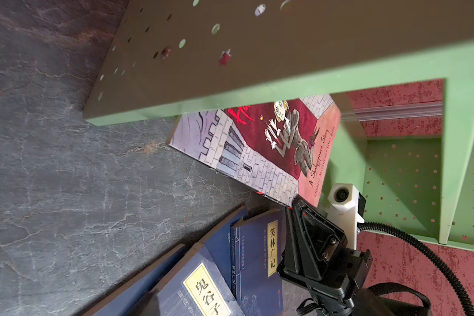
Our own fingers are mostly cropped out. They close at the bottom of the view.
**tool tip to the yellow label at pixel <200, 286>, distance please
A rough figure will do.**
Approx. 0.24 m.

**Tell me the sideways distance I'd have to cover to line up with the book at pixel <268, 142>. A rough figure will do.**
Right by 0.01 m.

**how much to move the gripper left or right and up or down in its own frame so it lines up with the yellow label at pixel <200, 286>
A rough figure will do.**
Left by 0.07 m and down by 0.18 m.

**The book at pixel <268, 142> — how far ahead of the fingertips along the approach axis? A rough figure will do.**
Approx. 0.15 m.

